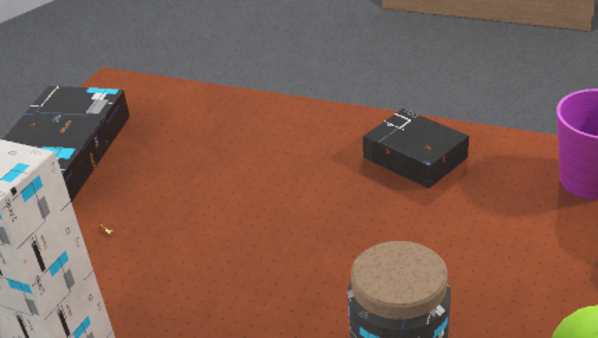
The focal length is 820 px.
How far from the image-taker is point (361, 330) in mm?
559

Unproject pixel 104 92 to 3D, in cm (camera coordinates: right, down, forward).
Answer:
(-22.4, -8.8, 96.3)

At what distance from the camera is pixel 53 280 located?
582 mm

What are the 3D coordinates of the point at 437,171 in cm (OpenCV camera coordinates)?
(14.0, 0.2, 83.3)

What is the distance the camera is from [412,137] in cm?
85.8

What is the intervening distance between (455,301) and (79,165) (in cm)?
41.9

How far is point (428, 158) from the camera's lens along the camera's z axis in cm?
82.6

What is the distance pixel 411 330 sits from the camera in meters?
0.54

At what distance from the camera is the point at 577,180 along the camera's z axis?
794 millimetres

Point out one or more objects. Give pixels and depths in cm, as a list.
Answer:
- jar (398, 331): 54.1 cm
- cup (595, 155): 76.1 cm

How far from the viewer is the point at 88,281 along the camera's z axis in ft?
2.04

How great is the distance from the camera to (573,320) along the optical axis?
0.59 meters
